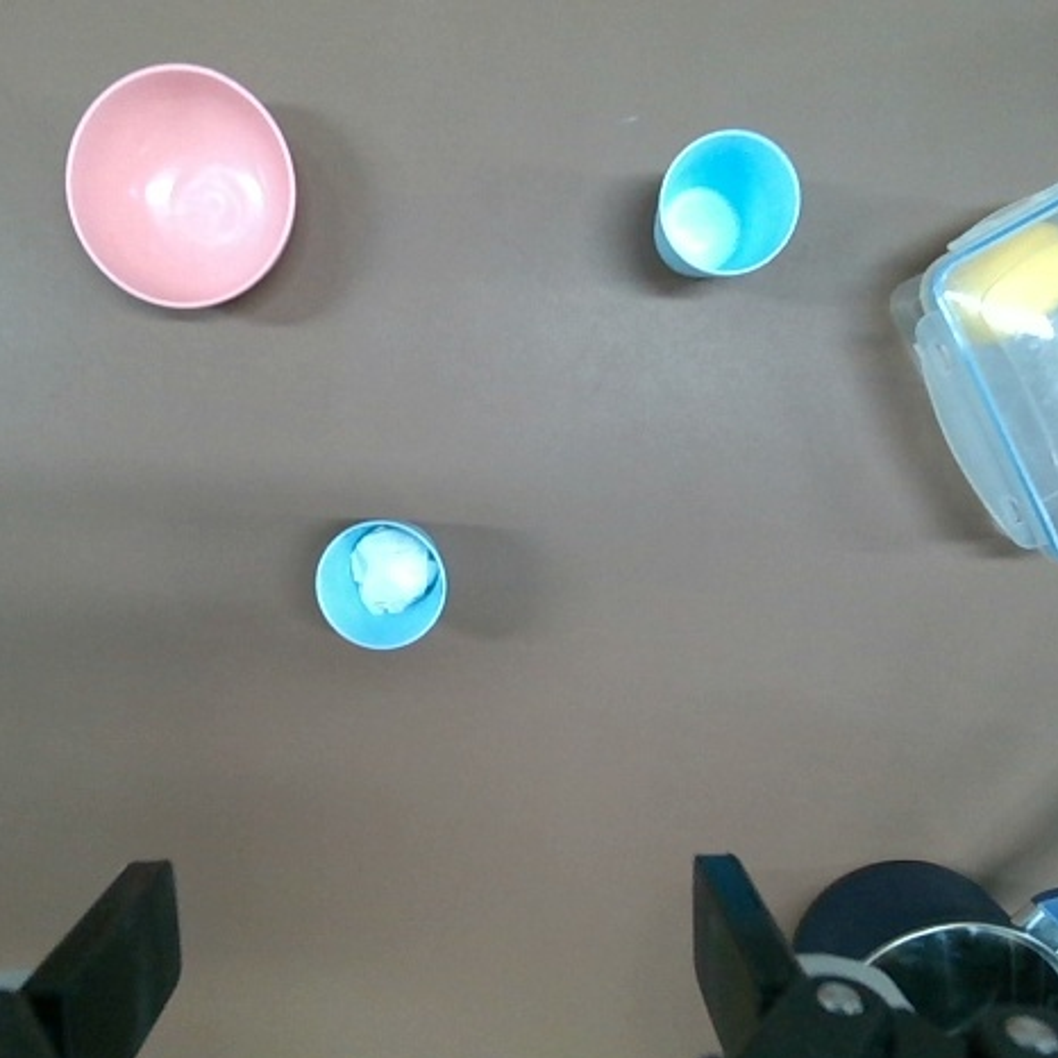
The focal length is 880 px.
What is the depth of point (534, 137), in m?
0.548
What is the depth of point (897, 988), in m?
0.602
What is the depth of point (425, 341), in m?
0.570
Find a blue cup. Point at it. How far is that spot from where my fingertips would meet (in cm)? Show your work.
Where the fingertips would meet: pixel (438, 868), depth: about 16.4 cm
Blue cup: pixel (729, 198), depth: about 54.2 cm
Ahead = object depth - fingertip depth = 54.2 - 16.4 = 37.8 cm
Right of the fingertips: about 15.6 cm
Down from the fingertips: about -27.7 cm
Total distance = sqrt(ahead^2 + right^2 + down^2) = sqrt(37.8^2 + 15.6^2 + (-27.7)^2) = 49.4 cm
